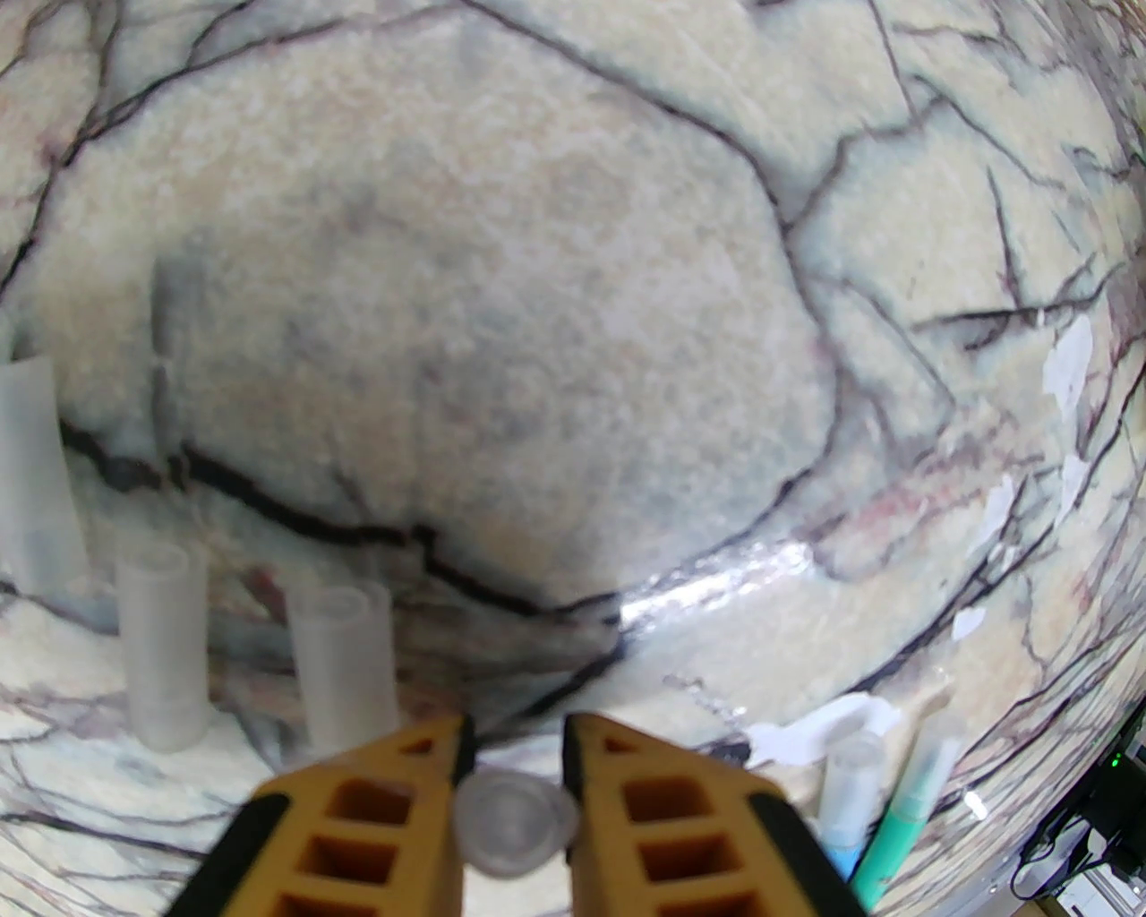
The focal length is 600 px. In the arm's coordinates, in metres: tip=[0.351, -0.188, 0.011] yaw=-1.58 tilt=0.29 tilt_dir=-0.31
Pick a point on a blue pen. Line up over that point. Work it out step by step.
Blue pen: pixel (846, 846)
Spot straight below the gripper: (486, 704)
Error right in the picture: about 0.093 m
Error up in the picture: about -0.064 m
Picture right, in the arm's axes = (cos(yaw), sin(yaw)) = (cos(-1.58), sin(-1.58)) = (-0.009, -1.000)
Picture up, in the arm's axes = (-sin(yaw), cos(yaw)) = (1.000, -0.009)
Move = error right * picture right + error up * picture up = 0.093 * (-0.009, -1.000) + (-0.064) * (1.000, -0.009) = (-0.065, -0.092) m
Goal = tip + move = (0.351, -0.188) + (-0.065, -0.092) = (0.286, -0.280) m
Distance to move = sqrt((-0.065)^2 + (-0.092)^2) = 0.113 m
Lined up before moving (within 0.02 m)? 0.113 >= 0.02, so no
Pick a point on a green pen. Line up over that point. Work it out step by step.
Green pen: pixel (895, 835)
Spot straight below the gripper: (486, 704)
Error right in the picture: about 0.123 m
Error up in the picture: about -0.079 m
Picture right, in the arm's axes = (cos(yaw), sin(yaw)) = (cos(-1.58), sin(-1.58)) = (-0.009, -1.000)
Picture up, in the arm's axes = (-sin(yaw), cos(yaw)) = (1.000, -0.009)
Move = error right * picture right + error up * picture up = 0.123 * (-0.009, -1.000) + (-0.079) * (1.000, -0.009) = (-0.080, -0.122) m
Goal = tip + move = (0.351, -0.188) + (-0.080, -0.122) = (0.271, -0.310) m
Distance to move = sqrt((-0.080)^2 + (-0.122)^2) = 0.146 m
Lined up before moving (within 0.02 m)? 0.146 >= 0.02, so no
